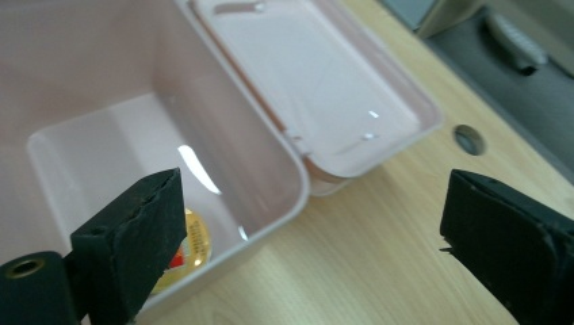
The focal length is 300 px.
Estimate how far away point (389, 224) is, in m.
0.313
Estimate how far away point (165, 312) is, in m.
0.229
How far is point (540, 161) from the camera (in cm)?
41.4
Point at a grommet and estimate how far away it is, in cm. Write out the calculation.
Position in the image: (469, 138)
Edges: (456, 126), (482, 152)
Apparent size = √((482 - 456)² + (152 - 126)²) = 37 px
Physical size ≈ 4.8 cm
Distance from the camera = focal length × physical size / apparent size = 300 × 4.8 / 37 = 38.9 cm
